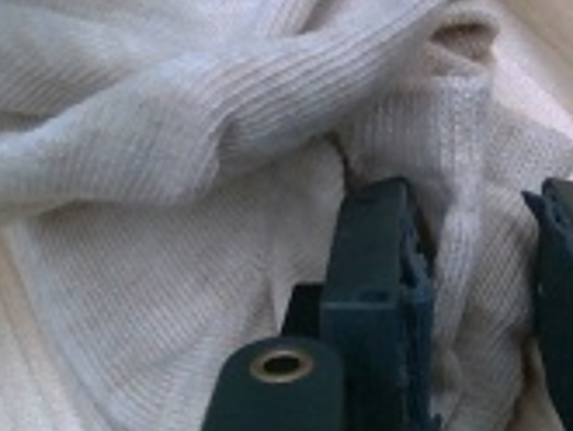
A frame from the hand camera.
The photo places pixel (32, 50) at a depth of 8.9 centimeters.
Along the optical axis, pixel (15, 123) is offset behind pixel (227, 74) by 2.2 centimeters.
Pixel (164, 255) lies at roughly 10.2 centimeters from the camera.
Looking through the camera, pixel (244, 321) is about 10.0 centimeters away.
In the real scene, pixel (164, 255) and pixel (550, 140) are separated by 5.4 centimeters, point to point.
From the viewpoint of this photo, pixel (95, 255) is 10.3 centimeters away.
